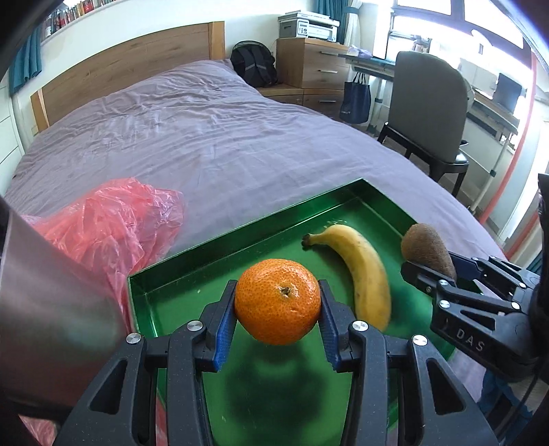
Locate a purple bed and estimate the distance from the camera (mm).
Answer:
[206,137], 403 mm

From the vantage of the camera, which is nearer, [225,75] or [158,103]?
[158,103]

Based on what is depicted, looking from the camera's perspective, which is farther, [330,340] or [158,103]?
[158,103]

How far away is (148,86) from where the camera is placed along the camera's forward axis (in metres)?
0.765

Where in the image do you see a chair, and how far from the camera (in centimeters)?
[429, 113], 61.4 centimeters

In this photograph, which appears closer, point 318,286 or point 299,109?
point 318,286

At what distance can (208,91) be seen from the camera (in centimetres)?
80.1

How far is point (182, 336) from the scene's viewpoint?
6.6cm

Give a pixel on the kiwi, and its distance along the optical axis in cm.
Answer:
[427,252], 14.1 cm

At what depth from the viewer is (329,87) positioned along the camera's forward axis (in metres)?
1.346

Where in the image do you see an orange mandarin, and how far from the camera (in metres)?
(278, 301), 0.087 metres

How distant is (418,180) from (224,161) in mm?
356

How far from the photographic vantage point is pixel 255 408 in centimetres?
12.0

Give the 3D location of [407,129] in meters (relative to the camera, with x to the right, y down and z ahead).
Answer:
(0.625, -0.482, 0.764)

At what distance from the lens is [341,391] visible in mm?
128

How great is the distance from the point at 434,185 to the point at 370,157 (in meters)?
0.150

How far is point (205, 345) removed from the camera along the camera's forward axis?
0.067 m

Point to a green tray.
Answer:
[240,226]

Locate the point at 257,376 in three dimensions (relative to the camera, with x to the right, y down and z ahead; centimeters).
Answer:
(-1.5, 11.6, 14.0)

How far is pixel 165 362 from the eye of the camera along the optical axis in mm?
60

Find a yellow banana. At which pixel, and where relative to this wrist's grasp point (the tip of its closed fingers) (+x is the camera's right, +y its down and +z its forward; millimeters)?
(364,274), offset (78, 3, 41)

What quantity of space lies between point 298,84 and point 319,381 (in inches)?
65.84

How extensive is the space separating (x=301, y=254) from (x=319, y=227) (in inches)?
1.76
